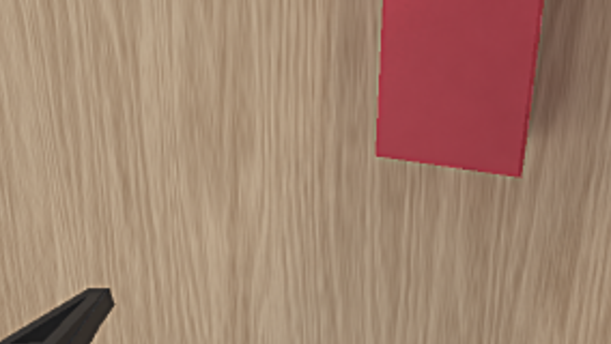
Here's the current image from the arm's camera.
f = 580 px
In the real scene, the surface at 297,289 and the surface at 470,325 are separated by 8 centimetres, point to point.
From the lens, the surface at 390,334 is about 26 centimetres away.
distance from the surface at 390,334 to the surface at 259,48 is roughly 13 centimetres
The camera's distance to the surface at 442,259 comes out to 23 centimetres.
